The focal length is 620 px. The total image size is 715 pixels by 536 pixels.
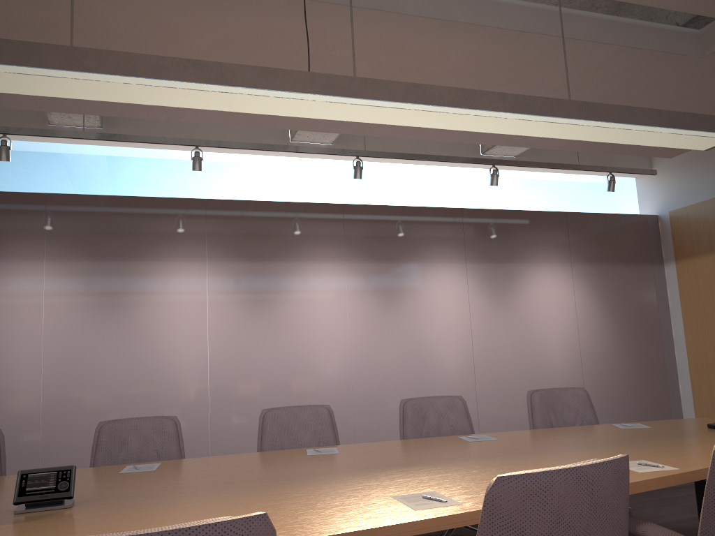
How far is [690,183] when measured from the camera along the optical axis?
27.0ft

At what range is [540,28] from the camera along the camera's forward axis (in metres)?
3.69

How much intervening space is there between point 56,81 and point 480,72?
8.80 feet

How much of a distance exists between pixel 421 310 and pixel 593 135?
411 centimetres

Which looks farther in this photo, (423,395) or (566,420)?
(423,395)

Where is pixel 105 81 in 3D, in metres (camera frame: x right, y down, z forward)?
(-1.02, -0.76, 2.51)

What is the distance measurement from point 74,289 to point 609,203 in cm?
710

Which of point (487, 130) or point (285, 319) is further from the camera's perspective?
point (285, 319)

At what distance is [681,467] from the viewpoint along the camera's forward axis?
2429 millimetres

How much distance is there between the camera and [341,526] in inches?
71.4

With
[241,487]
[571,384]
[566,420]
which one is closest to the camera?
[241,487]

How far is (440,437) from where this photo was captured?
3.67m

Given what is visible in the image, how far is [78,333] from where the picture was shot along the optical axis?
6079mm

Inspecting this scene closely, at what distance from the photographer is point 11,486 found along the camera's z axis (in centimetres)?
278

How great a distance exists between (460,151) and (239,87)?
18.1ft

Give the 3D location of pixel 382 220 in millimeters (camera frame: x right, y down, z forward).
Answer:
(302, -567, 7339)

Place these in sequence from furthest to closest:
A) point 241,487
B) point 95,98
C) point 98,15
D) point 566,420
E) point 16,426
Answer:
point 16,426 → point 566,420 → point 98,15 → point 95,98 → point 241,487

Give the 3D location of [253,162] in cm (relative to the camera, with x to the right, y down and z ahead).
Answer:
(-123, -123, 727)

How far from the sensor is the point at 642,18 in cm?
538

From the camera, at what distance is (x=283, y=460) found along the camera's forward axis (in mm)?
3124

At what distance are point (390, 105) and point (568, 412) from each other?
274 centimetres

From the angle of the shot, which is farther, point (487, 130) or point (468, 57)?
point (468, 57)

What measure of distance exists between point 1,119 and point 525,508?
647 cm
